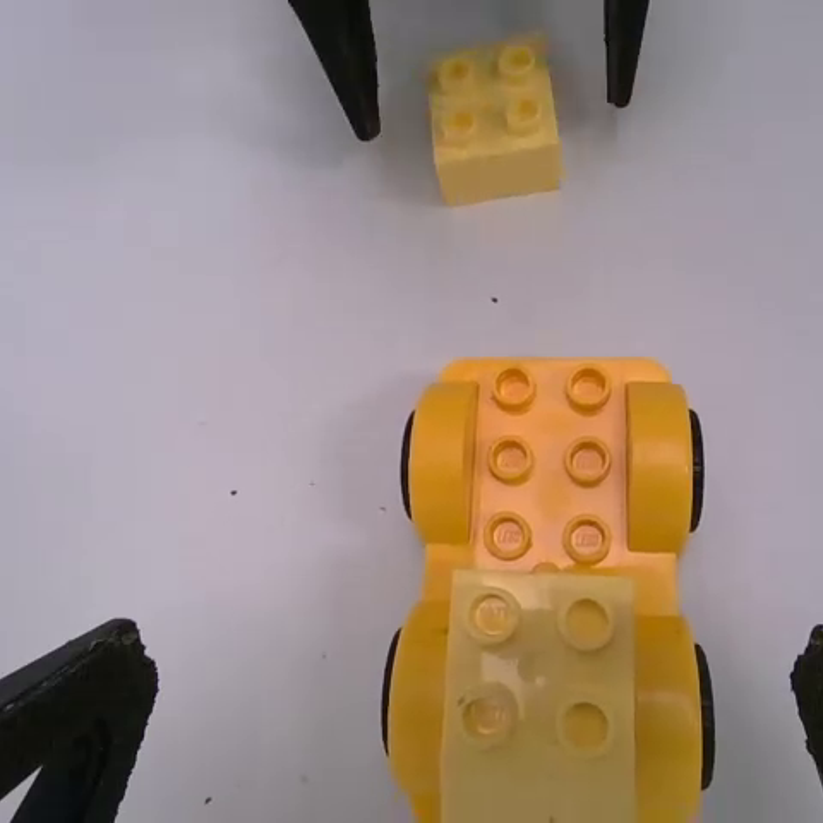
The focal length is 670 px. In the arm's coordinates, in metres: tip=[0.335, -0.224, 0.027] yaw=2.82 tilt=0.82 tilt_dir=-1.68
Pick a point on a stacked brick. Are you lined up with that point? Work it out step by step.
Stacked brick: at (537, 746)
Spot straight below the gripper: (496, 659)
Gap right in the image ≈ 0.007 m
Gap up in the image ≈ -0.014 m
Image right, in the arm's axes = (cos(yaw), sin(yaw)) = (cos(2.82), sin(2.82)) = (-0.949, 0.316)
Image up, in the arm's axes = (-sin(yaw), cos(yaw)) = (-0.316, -0.949)
Move = gap right × image right + gap up × image up = 0.007 × (-0.949, 0.316) + (-0.014) × (-0.316, -0.949) = (-0.002, 0.015) m
New position = tip + move = (0.335, -0.224) + (-0.002, 0.015) = (0.333, -0.209) m
Distance to move = √((-0.002)² + 0.015²) = 0.015 m
Lined up (within 0.02 m)? 0.015 < 0.02, so yes
